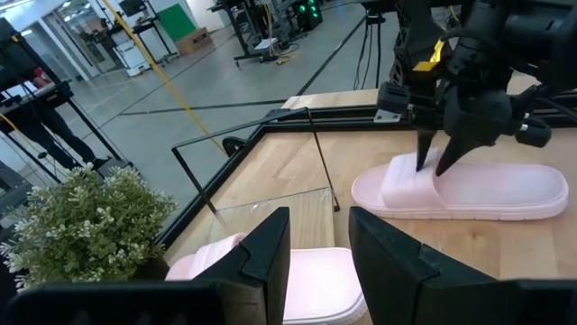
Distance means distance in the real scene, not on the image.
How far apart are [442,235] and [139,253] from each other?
37.3 cm

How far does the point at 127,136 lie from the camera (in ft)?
11.595

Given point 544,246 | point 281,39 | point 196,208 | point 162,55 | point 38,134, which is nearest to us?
point 544,246

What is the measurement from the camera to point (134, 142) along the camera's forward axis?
3.316 meters

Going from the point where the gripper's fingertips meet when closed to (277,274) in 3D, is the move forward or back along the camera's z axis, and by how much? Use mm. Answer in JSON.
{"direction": "back", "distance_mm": 38}

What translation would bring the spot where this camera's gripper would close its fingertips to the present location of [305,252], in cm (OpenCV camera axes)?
(0.6, 8.0, 22.3)

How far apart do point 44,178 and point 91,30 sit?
11.723ft

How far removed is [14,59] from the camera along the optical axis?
79.92 inches

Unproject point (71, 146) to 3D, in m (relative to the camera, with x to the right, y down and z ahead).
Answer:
(-2.045, -0.173, 2.693)

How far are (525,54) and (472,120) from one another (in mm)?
64

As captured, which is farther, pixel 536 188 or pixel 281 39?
pixel 281 39

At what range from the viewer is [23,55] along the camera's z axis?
2.064 metres

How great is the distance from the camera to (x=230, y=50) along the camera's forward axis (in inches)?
199.27

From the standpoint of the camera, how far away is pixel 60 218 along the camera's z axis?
32.9 cm

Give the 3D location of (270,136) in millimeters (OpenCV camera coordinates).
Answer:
(-51, -70, 720)

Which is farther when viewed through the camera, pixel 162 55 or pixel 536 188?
pixel 162 55

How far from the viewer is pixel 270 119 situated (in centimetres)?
73.0

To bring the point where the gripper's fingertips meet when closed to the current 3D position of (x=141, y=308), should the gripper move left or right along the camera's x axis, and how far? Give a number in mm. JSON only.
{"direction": "left", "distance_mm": 28}

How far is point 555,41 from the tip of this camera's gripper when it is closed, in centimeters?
24.2

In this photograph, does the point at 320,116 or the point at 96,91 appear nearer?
the point at 320,116

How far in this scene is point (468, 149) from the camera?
33.1 centimetres

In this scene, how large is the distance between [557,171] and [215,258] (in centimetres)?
42.9

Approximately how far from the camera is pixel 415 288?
0.061m

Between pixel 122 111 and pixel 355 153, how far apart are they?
458.7cm

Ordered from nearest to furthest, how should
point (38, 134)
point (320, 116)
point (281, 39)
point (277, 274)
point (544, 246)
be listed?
1. point (277, 274)
2. point (544, 246)
3. point (320, 116)
4. point (38, 134)
5. point (281, 39)

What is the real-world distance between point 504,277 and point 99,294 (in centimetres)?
38.5

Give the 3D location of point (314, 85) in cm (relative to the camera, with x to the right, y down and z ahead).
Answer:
(23.5, -80.5, 294.5)
